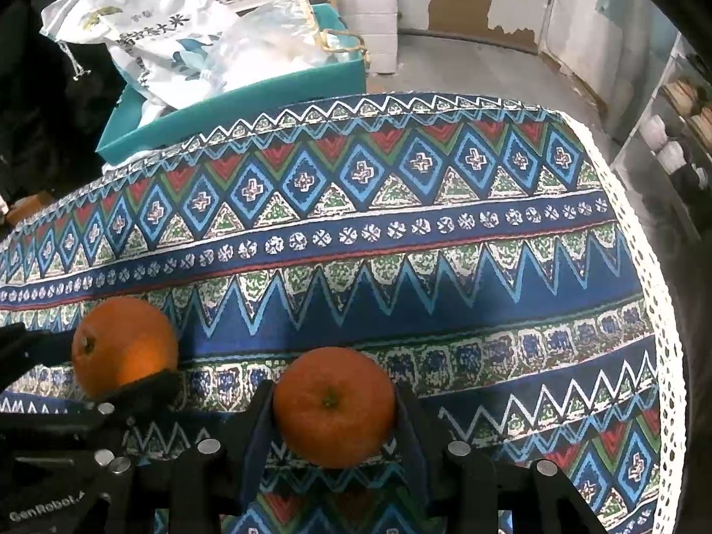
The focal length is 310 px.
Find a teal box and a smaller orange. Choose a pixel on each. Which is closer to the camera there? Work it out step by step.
Teal box: at (123, 138), depth ≈ 26.4 cm
Smaller orange: at (333, 398), depth ≈ 9.5 cm
Compare the depths: 9.5 < 26.4
Closer to the camera: smaller orange
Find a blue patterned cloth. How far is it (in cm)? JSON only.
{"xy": [446, 237], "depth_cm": 16.2}
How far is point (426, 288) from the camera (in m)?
0.15
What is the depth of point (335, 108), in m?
0.18
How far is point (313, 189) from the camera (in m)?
0.18
